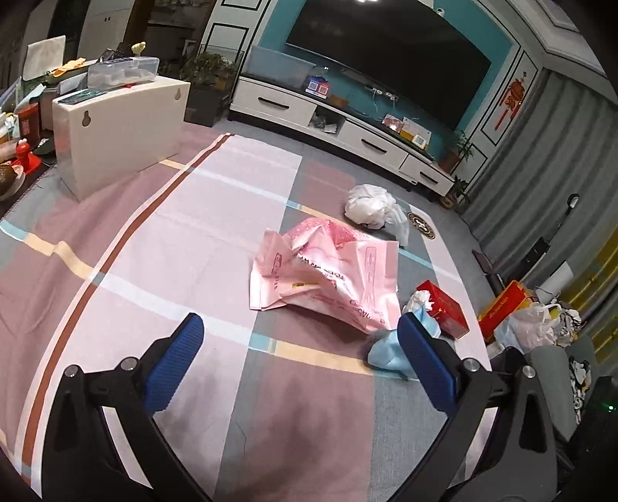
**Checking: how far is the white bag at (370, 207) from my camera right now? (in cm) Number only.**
32.8

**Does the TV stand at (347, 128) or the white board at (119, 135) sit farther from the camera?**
TV stand

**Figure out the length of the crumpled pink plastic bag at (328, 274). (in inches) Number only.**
5.6

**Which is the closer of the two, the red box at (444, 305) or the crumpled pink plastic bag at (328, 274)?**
crumpled pink plastic bag

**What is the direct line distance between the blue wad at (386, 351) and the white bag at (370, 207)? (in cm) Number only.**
20.9

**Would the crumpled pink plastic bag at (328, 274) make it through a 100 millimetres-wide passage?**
yep

